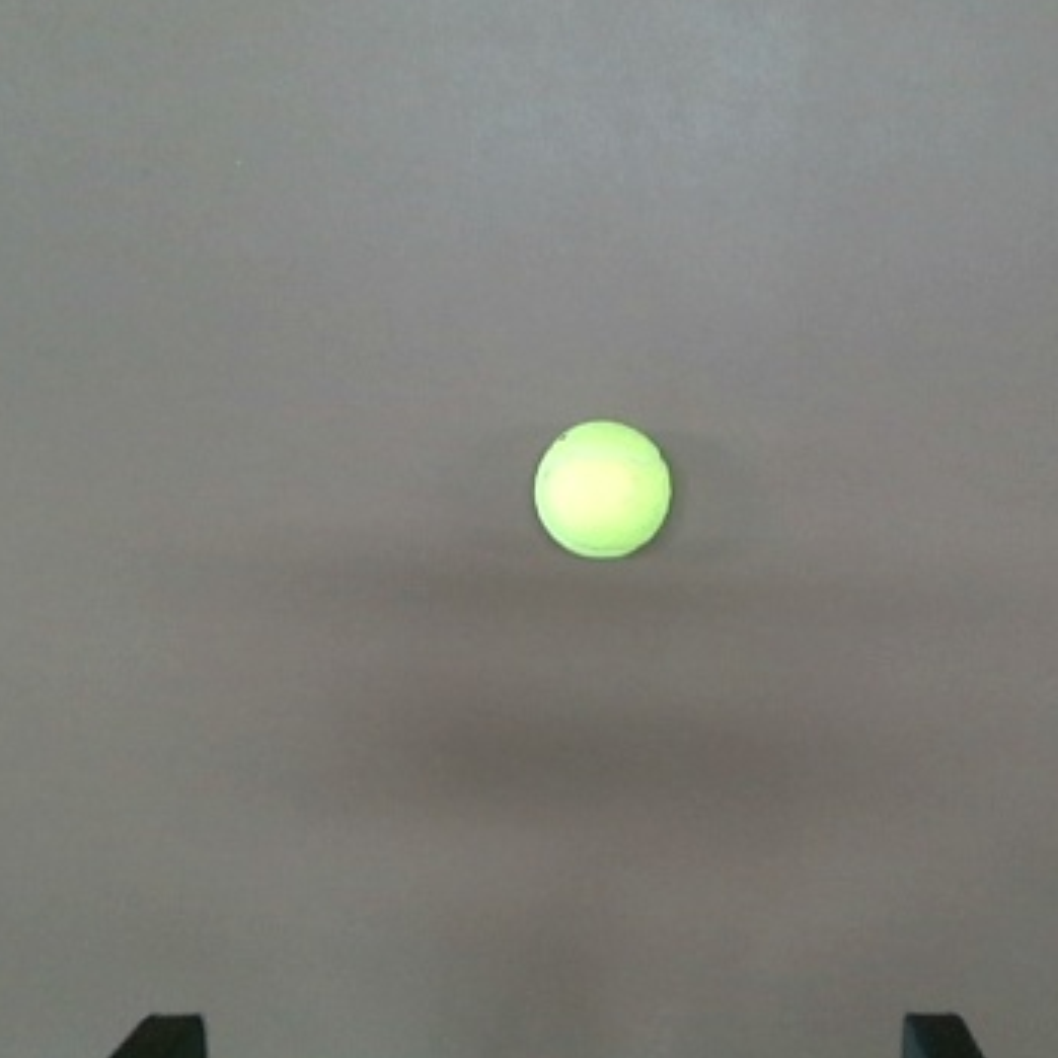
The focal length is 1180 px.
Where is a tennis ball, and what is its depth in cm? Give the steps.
Position in the image: (600, 475)
Endpoints: (603, 421), (603, 557)
Size in the image = 557 − 421 = 136 px
Actual size ≈ 6.6 cm
Distance from the camera = focal length × actual size / size in the image = 1180 × 6.6 / 136 = 57.3 cm
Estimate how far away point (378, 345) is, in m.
0.58
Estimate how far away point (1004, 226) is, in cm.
55.9
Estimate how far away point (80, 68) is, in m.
0.55
